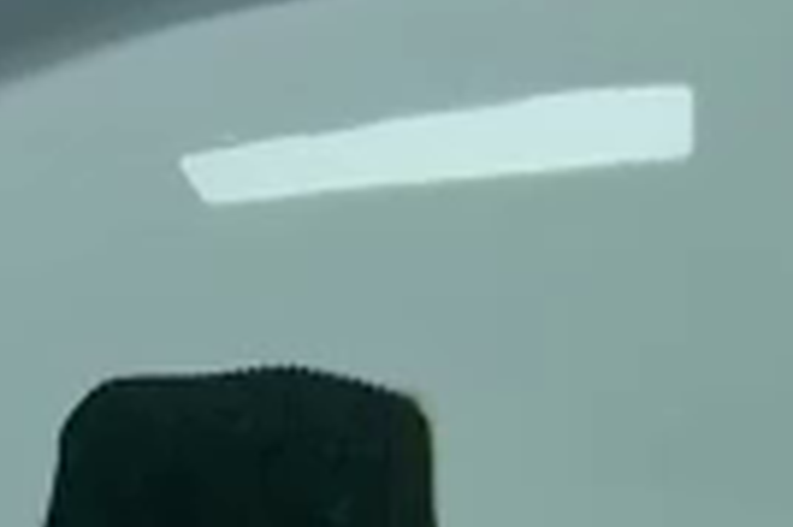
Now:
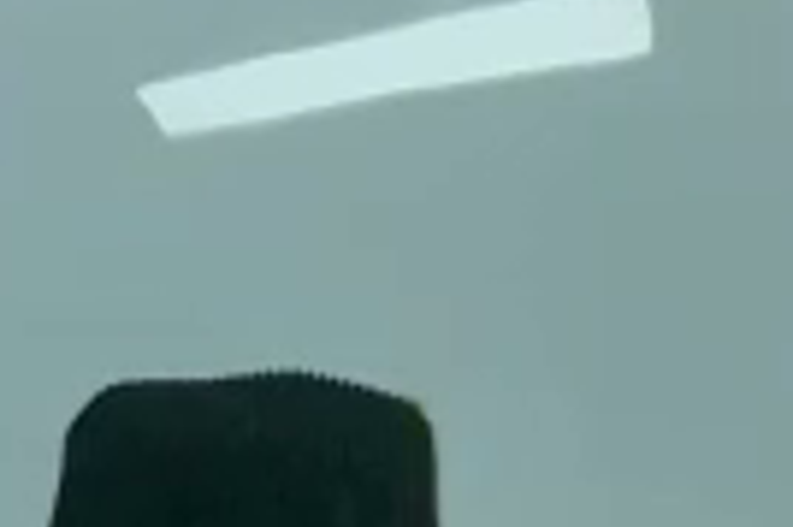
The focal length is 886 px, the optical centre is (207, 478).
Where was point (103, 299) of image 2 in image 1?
[607, 439]
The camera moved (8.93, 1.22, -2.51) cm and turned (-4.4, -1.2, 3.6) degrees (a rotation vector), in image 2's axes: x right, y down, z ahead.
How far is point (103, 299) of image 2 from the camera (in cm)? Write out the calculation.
In image 1: (607, 439)
Lens distortion: too large to triangulate
Estimated depth: about 16.5 cm
